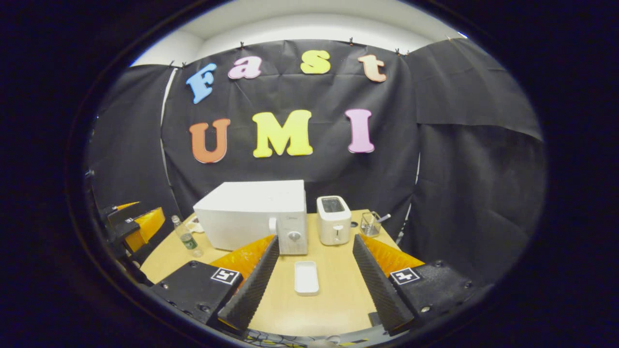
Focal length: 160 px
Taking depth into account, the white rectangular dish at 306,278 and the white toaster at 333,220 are 271 millimetres apart.
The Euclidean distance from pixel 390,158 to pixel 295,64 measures 971 millimetres.
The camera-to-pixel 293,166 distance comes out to 950 millimetres.
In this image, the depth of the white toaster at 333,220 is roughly 573 millimetres.
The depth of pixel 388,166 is 949 millimetres.
